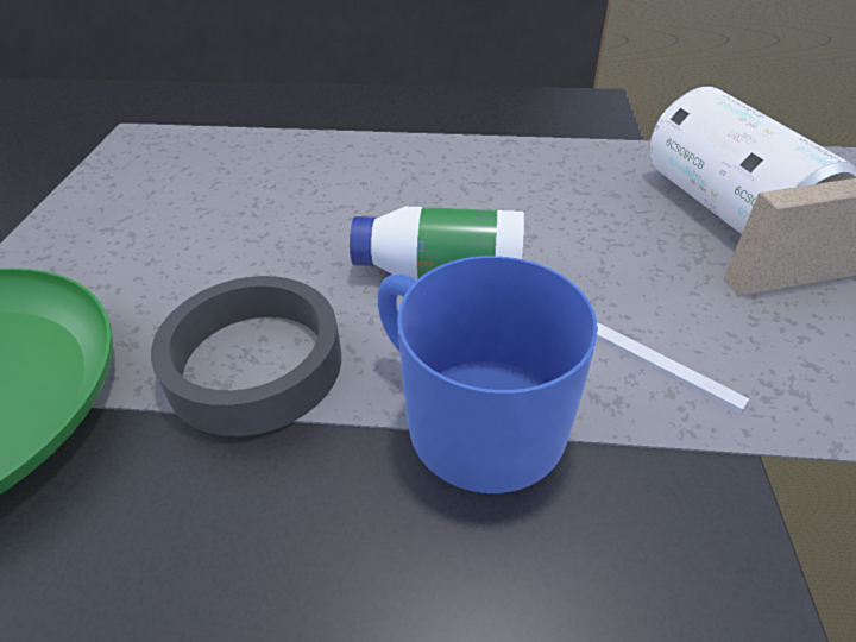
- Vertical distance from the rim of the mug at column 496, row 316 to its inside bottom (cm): 6.8 cm
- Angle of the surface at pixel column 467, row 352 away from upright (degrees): 4 deg
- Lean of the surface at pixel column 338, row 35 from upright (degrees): 0 deg
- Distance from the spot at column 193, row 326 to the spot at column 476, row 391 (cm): 18.5 cm
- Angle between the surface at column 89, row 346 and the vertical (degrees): 67 deg
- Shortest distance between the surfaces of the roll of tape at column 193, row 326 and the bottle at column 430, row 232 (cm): 3.5 cm
